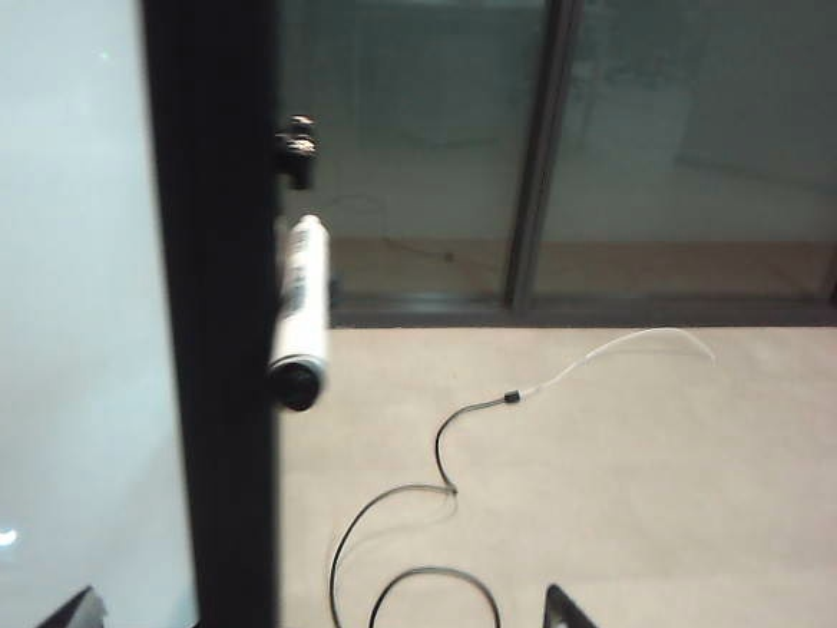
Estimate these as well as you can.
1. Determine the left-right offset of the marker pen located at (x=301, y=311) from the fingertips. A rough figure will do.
Left: 2 cm.
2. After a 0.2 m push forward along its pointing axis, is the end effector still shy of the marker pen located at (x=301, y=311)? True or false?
False.
